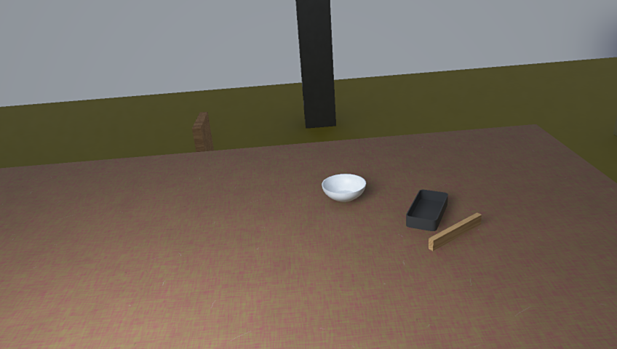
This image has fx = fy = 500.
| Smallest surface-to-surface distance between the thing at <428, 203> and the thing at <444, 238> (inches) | 1.2 |
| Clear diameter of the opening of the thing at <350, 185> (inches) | 3.4 |
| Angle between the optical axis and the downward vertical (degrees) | 65 |
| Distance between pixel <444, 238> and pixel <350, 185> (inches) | 10.4 |
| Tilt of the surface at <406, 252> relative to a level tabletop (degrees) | 0 |
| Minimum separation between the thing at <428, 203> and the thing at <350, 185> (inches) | 4.0 |
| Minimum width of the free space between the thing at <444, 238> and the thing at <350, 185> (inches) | 7.6 |
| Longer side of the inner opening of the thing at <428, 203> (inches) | 4.3 |
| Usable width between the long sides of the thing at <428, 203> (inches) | 2.1 |
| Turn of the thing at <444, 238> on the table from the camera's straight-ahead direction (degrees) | 56 |
